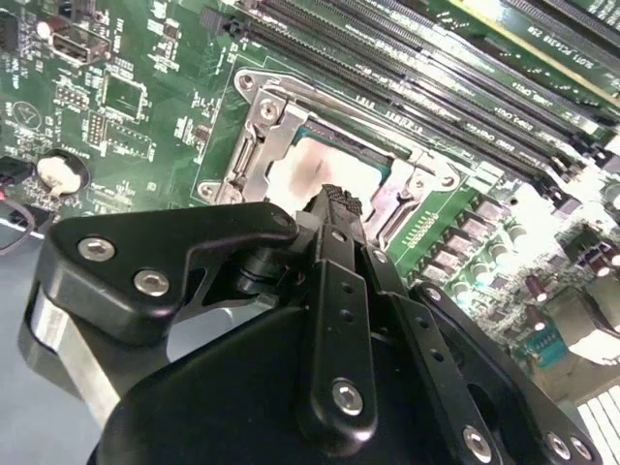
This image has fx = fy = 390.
Along the camera's viewing axis, the surface at (525, 378) is 95 millimetres out.
Along the camera's viewing axis, the cover @ (259, 130) is 158 millimetres out.
Along the camera's viewing axis, the cpu @ (292, 167) is 163 millimetres out.
Along the camera's viewing axis, the surface at (201, 19) is 122 millimetres out.
Along the camera's viewing axis, the surface at (102, 391) is 62 millimetres out.
Along the camera's viewing axis, the surface at (481, 303) is 208 millimetres out.
